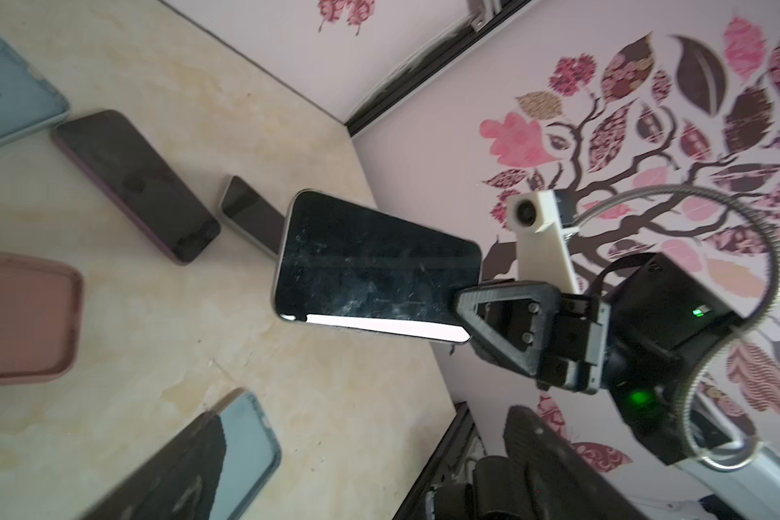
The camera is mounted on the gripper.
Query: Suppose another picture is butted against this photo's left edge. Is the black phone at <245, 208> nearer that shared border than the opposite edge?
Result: yes
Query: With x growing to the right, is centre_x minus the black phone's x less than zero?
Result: no
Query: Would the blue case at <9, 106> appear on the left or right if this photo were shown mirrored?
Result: right
